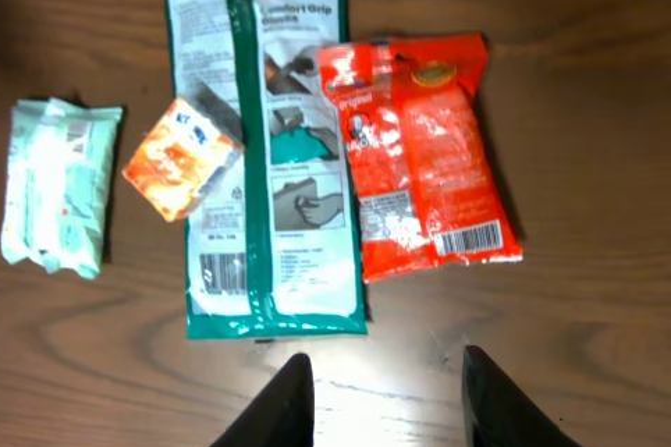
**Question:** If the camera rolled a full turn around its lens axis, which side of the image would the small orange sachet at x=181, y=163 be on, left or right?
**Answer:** Left

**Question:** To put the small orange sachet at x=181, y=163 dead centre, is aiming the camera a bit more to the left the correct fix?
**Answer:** Yes

